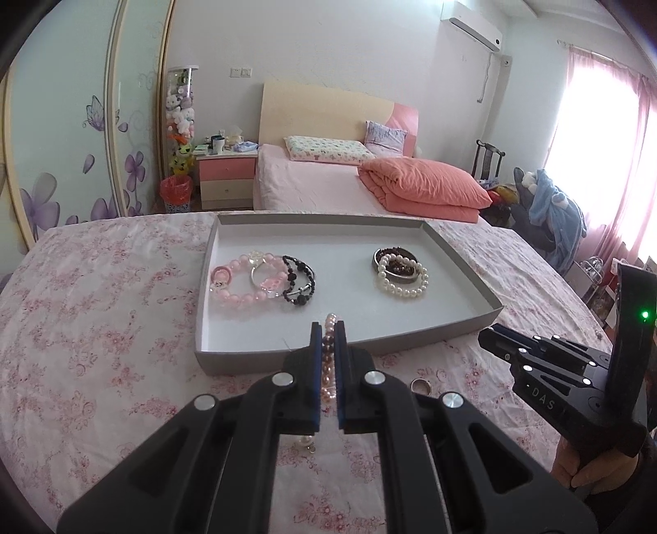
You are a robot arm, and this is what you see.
Prompt: Find the distance between point column 407, row 164 and the camera. In centimeters, please. Roughly is fine.
Response: 125

Prompt: Find the distance between point column 217, row 268 and the camera. In centimeters, please. Roughly is fine.
Response: 25

Prompt: Find the distance between point column 459, row 109 and the camera. In centimeters, please. Roughly is fine.
Response: 215

Prompt: Find the distance between point column 424, row 97 and the camera. In centimeters, please. Roughly is fine.
Response: 200

Prompt: Find the distance between point column 369, row 142 and the camera. In centimeters, please. Roughly is fine.
Response: 203

Prompt: Find the distance between point column 478, row 124 and the camera. In centimeters, please. Roughly is fine.
Response: 232

